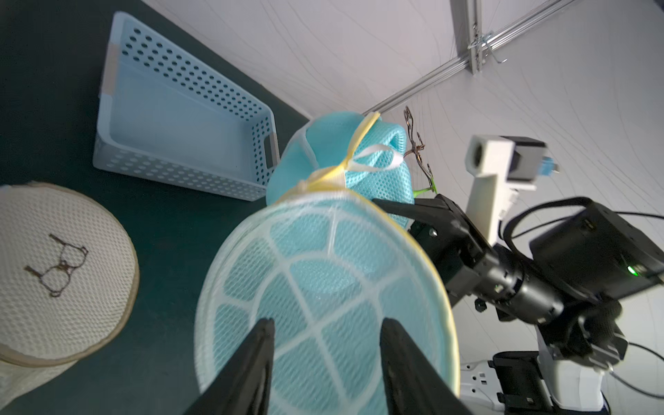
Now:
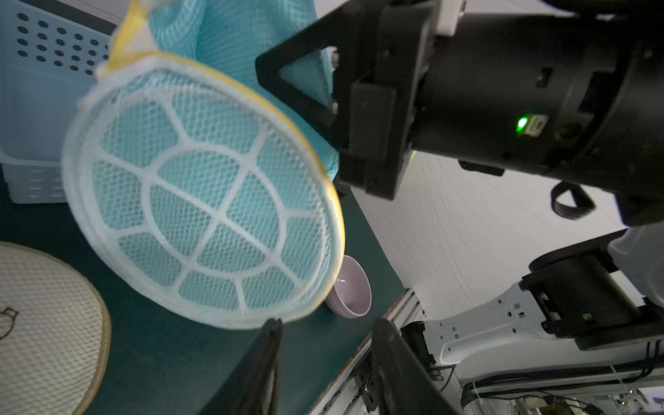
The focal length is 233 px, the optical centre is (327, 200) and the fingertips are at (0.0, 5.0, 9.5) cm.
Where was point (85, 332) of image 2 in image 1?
[122, 279]
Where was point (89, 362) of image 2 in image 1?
[121, 303]
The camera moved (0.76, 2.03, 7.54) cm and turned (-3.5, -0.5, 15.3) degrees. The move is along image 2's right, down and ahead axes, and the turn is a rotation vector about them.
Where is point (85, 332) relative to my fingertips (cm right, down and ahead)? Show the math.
Match in image 1: (122, 279)
Lens distortion: small
Without the rotation = (122, 279) rotated by (3.5, 0.5, -15.3) degrees = (156, 312)
Disparity in x = 156 - 85 = 71 px
Pixels from centre = 156 - 327 = -171 px
Depth = (focal length * move right - pixels from centre * move ahead) / disparity = (233 * 0.76 - (-171) * 7.54) / 71 = (177.08 - (-1289.34)) / 71 = 1466.42 / 71 = 20.7 cm
Right of the camera ≈ -21.6 cm
Down from the camera ≈ 11.0 cm
From the fingertips = (right, down, depth) - fingertips = (-21.6, 11.0, 20.7) - (0.0, 5.0, 9.5) = (-21.6, 6.0, 11.2) cm
Is that point where the fingertips would close? no
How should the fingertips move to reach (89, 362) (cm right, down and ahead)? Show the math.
Match in image 1: (121, 303)
Lens distortion: small
Without the rotation = (121, 303) rotated by (3.5, 0.5, -15.3) degrees = (162, 334)
Disparity in x = 162 - 89 = 73 px
Pixels from centre = 162 - 327 = -165 px
Depth = (focal length * move right - pixels from centre * move ahead) / disparity = (233 * 0.76 - (-165) * 7.54) / 73 = (177.08 - (-1244.1)) / 73 = 1421.18 / 73 = 19.5 cm
Right of the camera ≈ -20.0 cm
Down from the camera ≈ 12.7 cm
From the fingertips = (right, down, depth) - fingertips = (-20.0, 12.7, 19.5) - (0.0, 5.0, 9.5) = (-20.0, 7.7, 10.0) cm
Is that point where the fingertips would close? no
